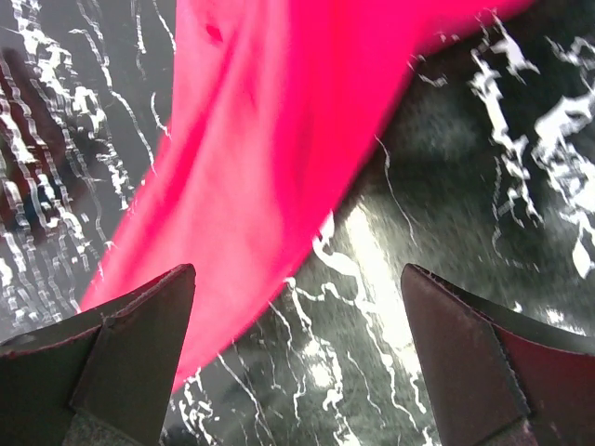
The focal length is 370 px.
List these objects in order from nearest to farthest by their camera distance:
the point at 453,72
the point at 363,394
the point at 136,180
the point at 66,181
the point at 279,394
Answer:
1. the point at 453,72
2. the point at 363,394
3. the point at 279,394
4. the point at 136,180
5. the point at 66,181

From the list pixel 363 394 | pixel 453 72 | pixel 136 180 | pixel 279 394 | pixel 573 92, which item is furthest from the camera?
pixel 136 180

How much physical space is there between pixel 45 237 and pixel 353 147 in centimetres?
38.2

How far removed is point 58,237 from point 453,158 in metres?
0.405

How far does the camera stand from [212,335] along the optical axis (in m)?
0.294

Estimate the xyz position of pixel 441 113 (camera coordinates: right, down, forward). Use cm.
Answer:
(7.4, -6.0, 19.2)

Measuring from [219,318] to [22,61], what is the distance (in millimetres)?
323

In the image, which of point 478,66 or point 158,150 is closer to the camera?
point 478,66

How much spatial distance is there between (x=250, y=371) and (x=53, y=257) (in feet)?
0.909

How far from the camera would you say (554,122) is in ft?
0.557

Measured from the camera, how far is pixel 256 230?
0.243 m

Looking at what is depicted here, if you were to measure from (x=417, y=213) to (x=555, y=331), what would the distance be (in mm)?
132

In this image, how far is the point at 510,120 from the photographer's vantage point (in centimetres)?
17.8

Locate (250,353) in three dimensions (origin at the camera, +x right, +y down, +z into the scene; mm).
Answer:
(-41, 104, 297)

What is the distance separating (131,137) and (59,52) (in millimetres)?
114

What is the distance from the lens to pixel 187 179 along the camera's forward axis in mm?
266

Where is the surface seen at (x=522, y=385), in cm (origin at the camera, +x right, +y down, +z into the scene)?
(4.3, 3.1, 7.0)

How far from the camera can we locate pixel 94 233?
36.2cm

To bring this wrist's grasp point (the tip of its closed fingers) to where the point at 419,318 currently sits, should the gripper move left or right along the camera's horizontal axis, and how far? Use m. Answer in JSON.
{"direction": "right", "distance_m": 0.044}

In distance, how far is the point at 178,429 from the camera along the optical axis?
14.63 inches

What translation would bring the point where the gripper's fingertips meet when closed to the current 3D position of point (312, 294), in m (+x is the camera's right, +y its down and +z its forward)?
(0.010, 0.028, 0.106)

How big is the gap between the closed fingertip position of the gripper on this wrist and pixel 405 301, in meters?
0.046

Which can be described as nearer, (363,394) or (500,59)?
(500,59)

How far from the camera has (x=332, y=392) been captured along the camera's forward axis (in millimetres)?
267

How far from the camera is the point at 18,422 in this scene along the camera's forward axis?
0.199 feet

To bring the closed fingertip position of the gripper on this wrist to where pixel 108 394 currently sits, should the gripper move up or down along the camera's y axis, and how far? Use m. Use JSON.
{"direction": "down", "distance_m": 0.020}

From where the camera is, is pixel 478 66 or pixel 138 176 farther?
pixel 138 176
